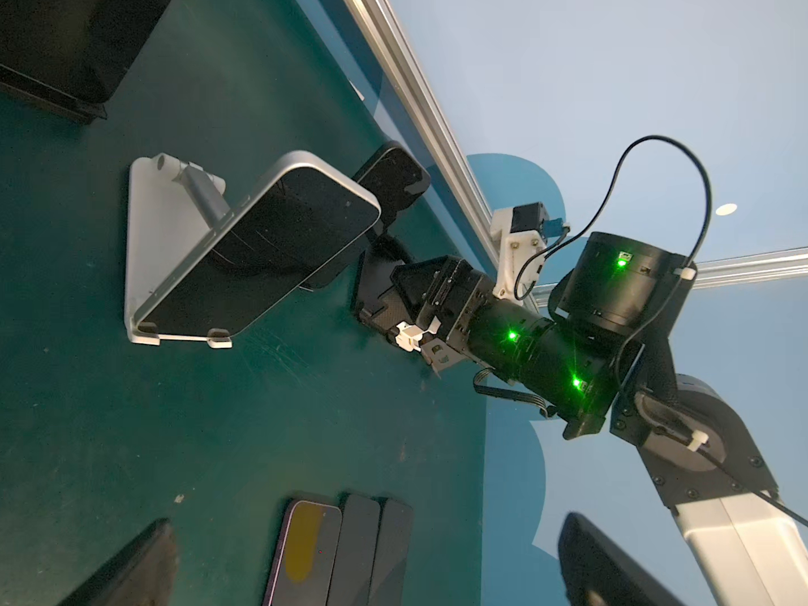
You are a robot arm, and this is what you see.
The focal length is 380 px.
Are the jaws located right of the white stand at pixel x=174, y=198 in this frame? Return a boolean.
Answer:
true
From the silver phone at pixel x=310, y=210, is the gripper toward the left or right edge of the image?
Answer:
right
